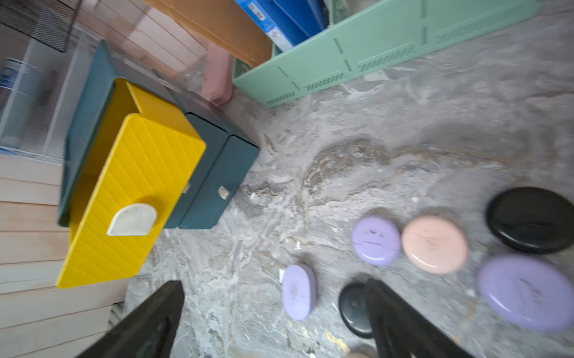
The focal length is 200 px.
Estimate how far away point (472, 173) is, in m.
0.19
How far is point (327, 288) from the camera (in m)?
0.25
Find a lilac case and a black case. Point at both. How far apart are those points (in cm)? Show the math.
Lilac case: at (300, 291), depth: about 24.5 cm
Black case: at (354, 310), depth: about 21.1 cm
Difference across the image: about 5.3 cm
Depth difference = 24.5 - 21.1 = 3.4 cm
Straight-line distance = sqrt(difference across the image^2 + depth difference^2) = sqrt(5.3^2 + 3.4^2) = 6.3 cm
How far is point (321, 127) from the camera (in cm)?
30.1
